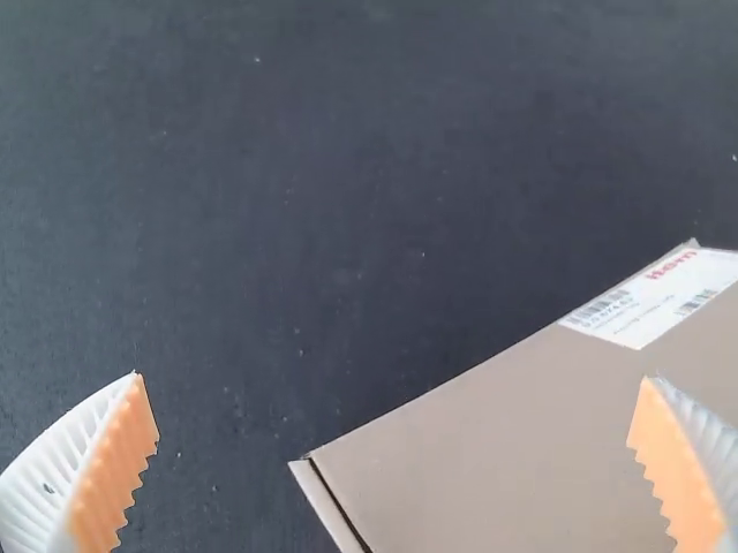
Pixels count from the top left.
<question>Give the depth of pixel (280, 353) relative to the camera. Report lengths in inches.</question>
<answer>approx. 11.3 inches</answer>
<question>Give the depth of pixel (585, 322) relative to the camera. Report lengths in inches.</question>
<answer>approx. 8.5 inches</answer>
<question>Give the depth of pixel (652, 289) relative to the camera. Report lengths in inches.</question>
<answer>approx. 8.7 inches</answer>
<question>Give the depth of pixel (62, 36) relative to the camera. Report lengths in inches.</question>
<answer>approx. 14.0 inches</answer>
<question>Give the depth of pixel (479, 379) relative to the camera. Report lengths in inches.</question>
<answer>approx. 8.0 inches</answer>
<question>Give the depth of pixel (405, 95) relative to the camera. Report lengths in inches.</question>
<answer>approx. 13.9 inches</answer>
